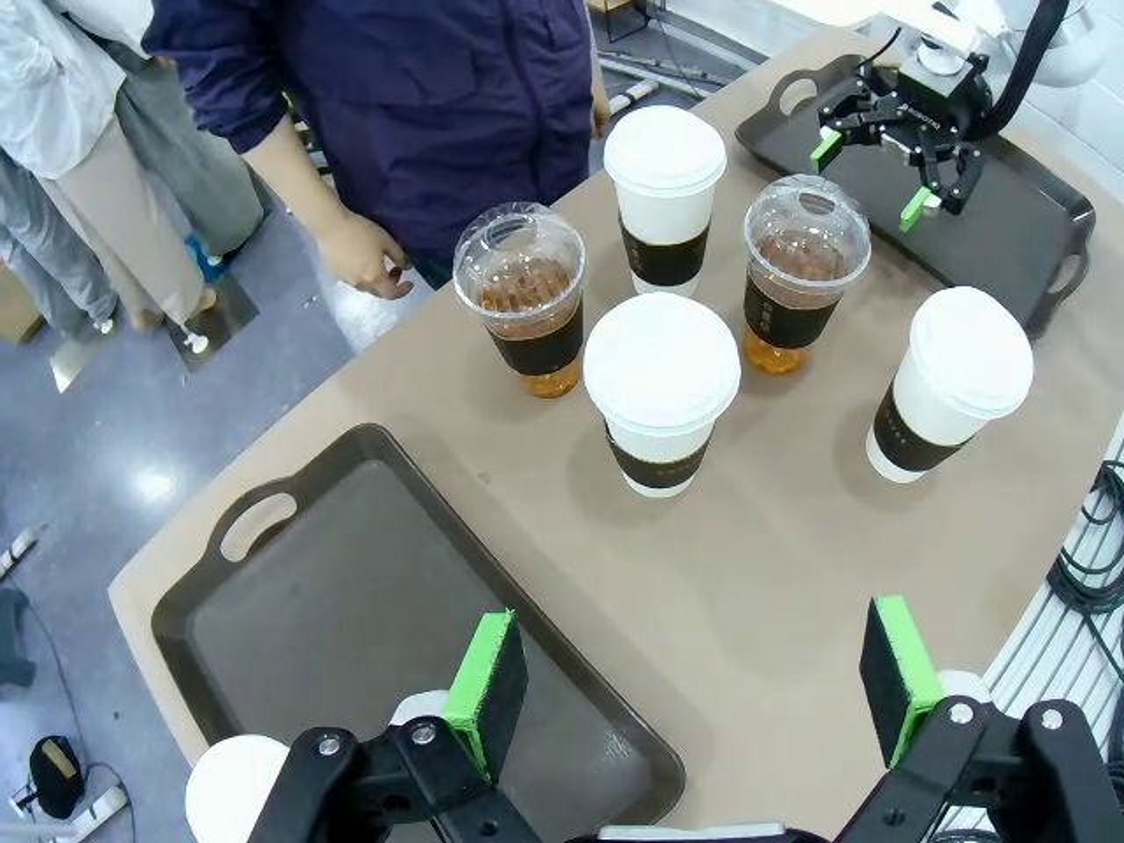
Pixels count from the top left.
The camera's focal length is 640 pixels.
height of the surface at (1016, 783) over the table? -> 14.7 inches
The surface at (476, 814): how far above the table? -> 15.0 inches
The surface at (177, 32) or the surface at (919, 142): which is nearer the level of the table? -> The surface at (919, 142)
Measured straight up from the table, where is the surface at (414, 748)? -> 14.6 inches
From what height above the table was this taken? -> 18.6 inches
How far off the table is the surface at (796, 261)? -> 5.5 inches
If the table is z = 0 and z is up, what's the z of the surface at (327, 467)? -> 0.7 inches
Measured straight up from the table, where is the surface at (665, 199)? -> 5.8 inches
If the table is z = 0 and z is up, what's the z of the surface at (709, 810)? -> 0.0 inches
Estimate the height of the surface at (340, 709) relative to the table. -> 0.0 inches
